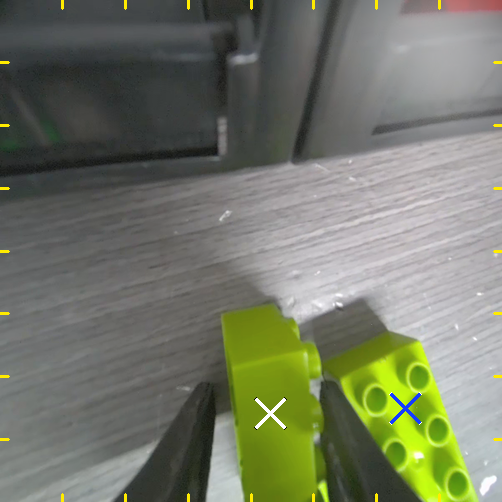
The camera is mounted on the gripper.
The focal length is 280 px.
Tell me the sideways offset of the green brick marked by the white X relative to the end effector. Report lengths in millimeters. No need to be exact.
Right by 2 millimetres
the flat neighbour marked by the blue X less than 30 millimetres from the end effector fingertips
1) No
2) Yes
1) No
